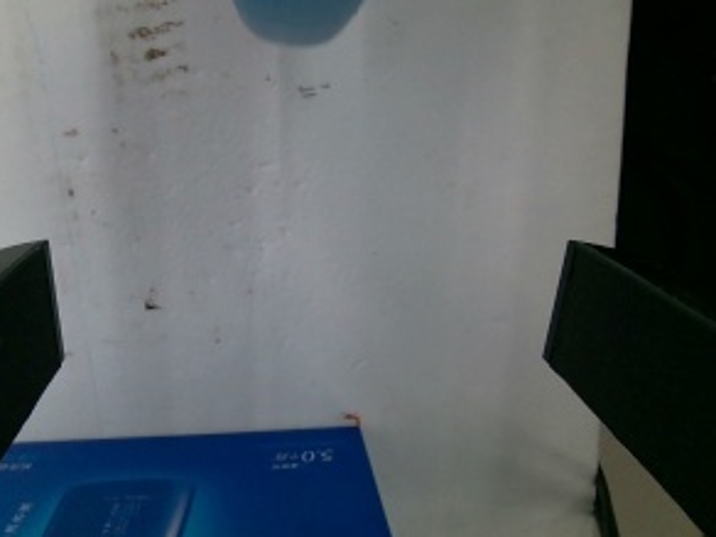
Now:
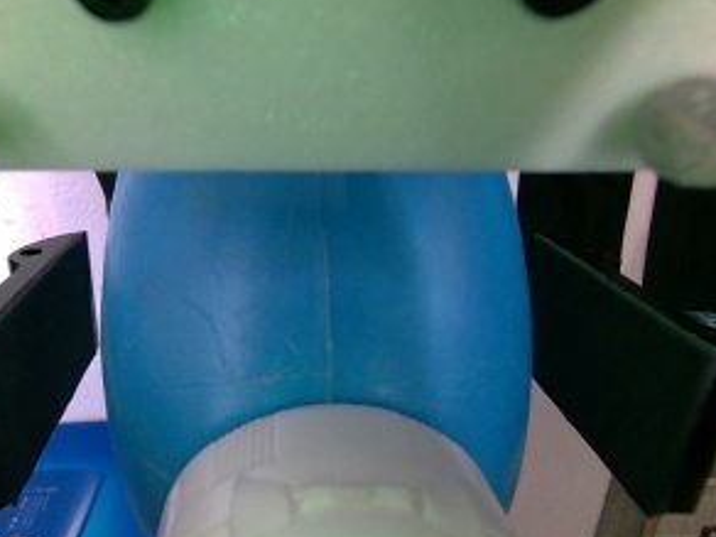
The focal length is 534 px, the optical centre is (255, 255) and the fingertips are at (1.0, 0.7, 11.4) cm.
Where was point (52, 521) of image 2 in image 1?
[147, 527]
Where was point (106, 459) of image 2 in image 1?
[194, 471]
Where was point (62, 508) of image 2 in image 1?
[156, 516]
